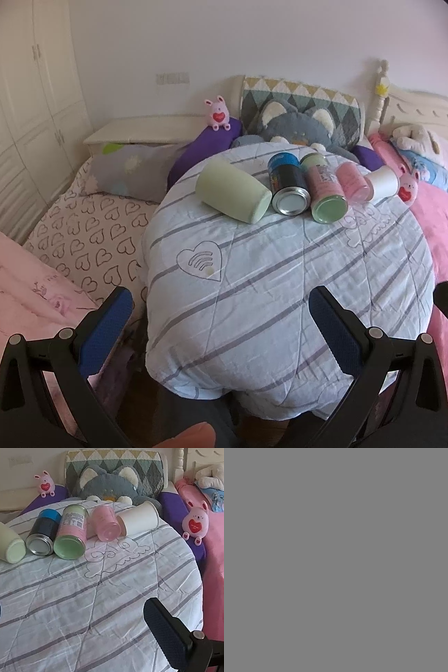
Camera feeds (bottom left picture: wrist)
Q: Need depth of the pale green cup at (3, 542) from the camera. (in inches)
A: 12.1 in or so.
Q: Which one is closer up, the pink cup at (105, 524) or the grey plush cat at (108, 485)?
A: The pink cup sits closer.
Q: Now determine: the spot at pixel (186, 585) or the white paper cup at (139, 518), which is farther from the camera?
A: The white paper cup at (139, 518) lies farther out.
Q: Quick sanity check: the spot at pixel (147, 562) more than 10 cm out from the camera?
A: Yes
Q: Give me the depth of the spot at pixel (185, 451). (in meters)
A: Somewhere near 0.985 m.
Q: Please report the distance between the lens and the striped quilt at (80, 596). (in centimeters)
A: It's about 29.0 cm away.
